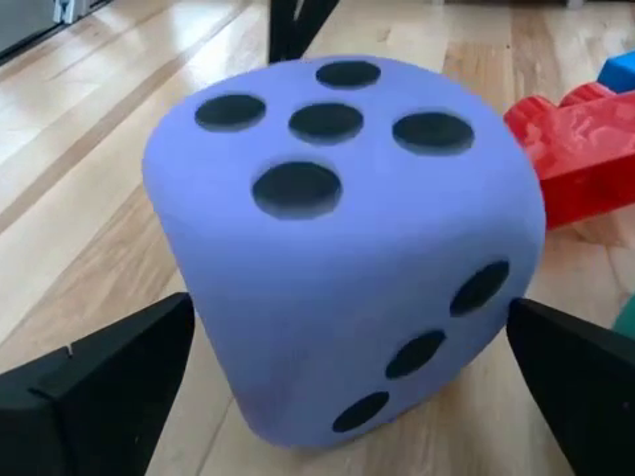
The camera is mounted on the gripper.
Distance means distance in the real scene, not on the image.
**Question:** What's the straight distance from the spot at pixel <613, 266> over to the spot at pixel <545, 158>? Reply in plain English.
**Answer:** The distance from the spot at pixel <613, 266> to the spot at pixel <545, 158> is 4.9 cm.

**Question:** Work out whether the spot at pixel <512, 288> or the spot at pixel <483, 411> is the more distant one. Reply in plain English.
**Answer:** Of the spot at pixel <512, 288> and the spot at pixel <483, 411>, the one farther from the camera is the spot at pixel <483, 411>.

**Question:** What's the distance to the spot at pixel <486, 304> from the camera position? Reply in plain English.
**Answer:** In this image, the depth of the spot at pixel <486, 304> is roughly 10.0 cm.

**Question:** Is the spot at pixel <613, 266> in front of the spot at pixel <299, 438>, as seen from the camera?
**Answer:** no

